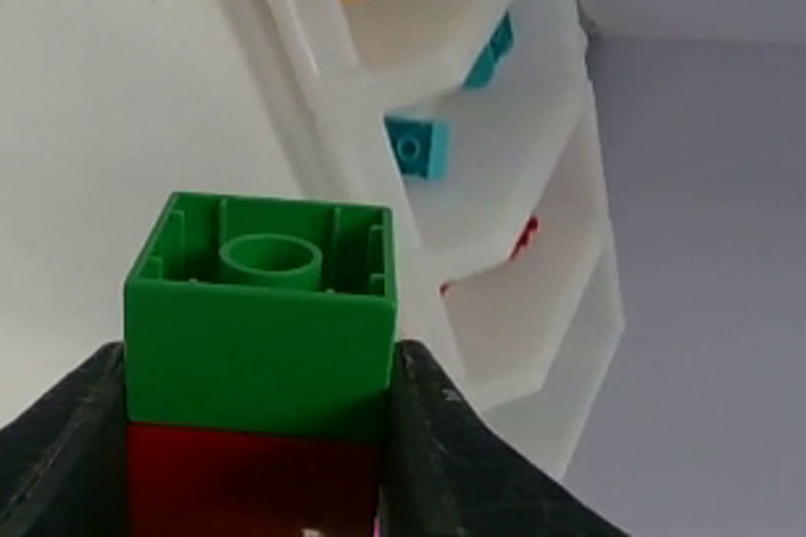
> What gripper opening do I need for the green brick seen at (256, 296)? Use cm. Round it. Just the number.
3
